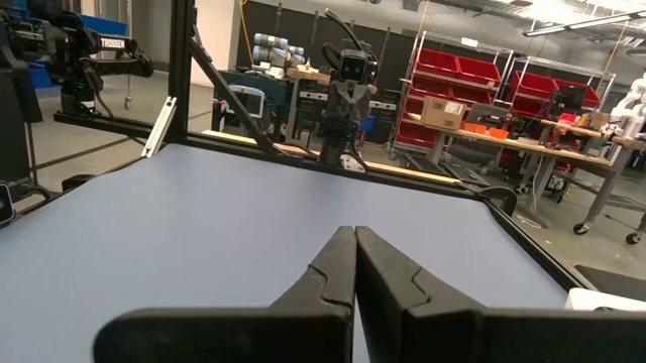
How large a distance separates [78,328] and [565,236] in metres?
3.642

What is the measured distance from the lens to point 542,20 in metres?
4.434

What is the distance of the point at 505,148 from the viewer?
3.765 meters

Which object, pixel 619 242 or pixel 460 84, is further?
pixel 460 84

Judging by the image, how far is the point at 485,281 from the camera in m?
0.445

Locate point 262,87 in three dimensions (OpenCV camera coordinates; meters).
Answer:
(-0.495, -0.757, 2.579)

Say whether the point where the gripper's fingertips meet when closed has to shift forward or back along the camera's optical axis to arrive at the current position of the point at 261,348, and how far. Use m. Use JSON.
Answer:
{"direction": "back", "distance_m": 0.073}

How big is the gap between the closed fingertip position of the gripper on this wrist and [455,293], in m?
0.047

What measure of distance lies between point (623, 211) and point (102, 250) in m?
4.418

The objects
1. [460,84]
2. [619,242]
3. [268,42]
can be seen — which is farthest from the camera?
[460,84]

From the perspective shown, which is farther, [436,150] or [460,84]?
[460,84]

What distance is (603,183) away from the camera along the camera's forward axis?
3082 millimetres

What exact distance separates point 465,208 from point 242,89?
2.098 meters

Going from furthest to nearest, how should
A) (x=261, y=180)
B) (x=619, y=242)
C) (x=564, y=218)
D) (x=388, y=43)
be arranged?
(x=388, y=43), (x=564, y=218), (x=619, y=242), (x=261, y=180)

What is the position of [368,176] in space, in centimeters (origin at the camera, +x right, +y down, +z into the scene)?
(9.9, -1.4, 75.1)

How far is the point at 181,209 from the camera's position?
47.0cm

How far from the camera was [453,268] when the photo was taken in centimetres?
46.3

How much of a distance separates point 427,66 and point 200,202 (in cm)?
383.4

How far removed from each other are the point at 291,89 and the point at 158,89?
3.175 meters

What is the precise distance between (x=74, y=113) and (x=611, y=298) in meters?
0.994

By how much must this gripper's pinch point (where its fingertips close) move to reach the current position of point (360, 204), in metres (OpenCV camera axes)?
(0.055, 0.021, 0.504)

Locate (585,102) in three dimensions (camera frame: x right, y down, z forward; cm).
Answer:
(322.5, -100.3, 401.7)

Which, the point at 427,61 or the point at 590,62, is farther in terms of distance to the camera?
the point at 590,62

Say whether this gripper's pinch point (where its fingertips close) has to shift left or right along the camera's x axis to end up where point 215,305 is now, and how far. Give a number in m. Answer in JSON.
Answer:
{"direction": "left", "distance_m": 0.116}

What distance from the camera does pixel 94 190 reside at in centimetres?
47.2

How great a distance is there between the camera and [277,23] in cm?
415.4

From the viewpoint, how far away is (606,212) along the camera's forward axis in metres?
3.343
